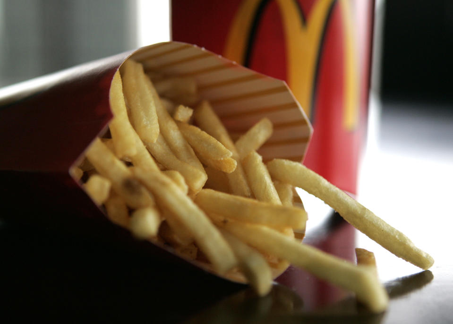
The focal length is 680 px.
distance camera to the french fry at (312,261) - 24.6 centimetres
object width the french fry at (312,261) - 0.8 centimetres
